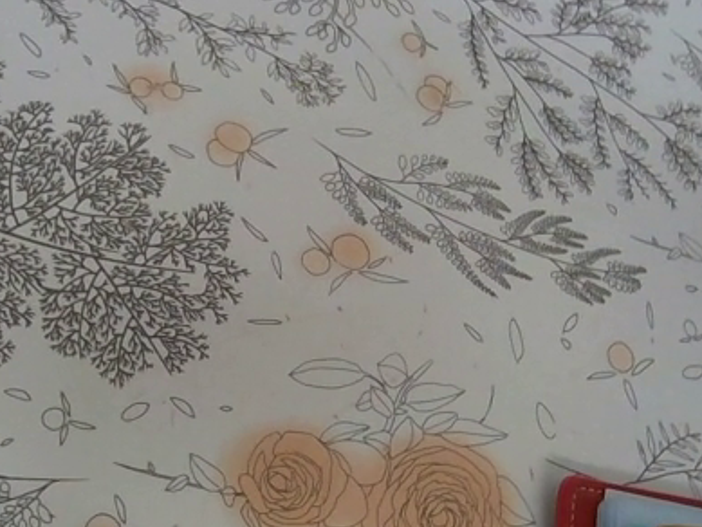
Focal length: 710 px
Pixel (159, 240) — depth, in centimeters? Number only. 19.3
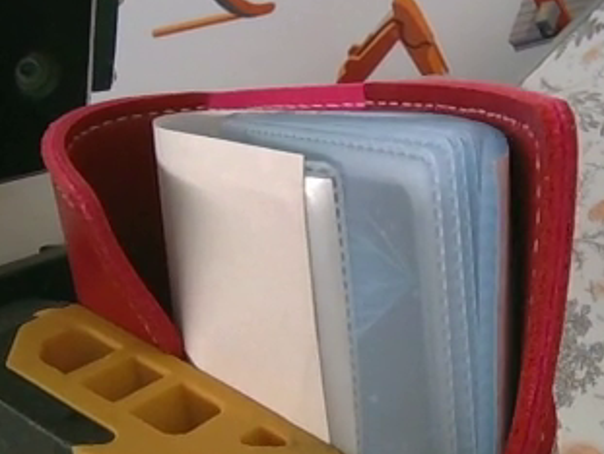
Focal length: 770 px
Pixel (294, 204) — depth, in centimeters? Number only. 10.1
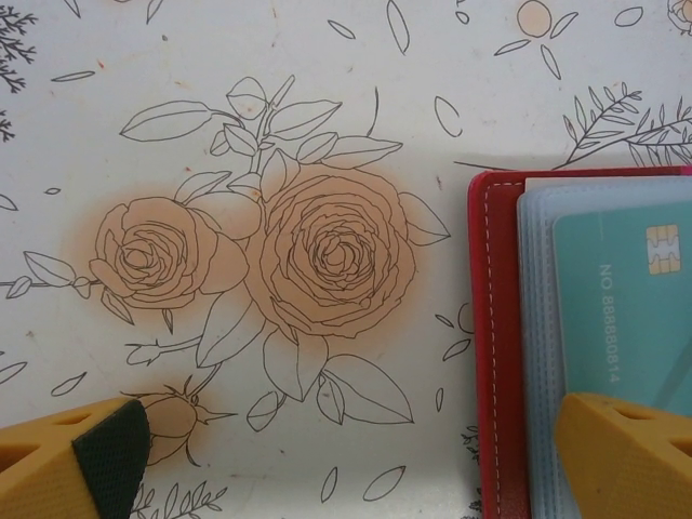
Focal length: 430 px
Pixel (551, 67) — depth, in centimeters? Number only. 10.7
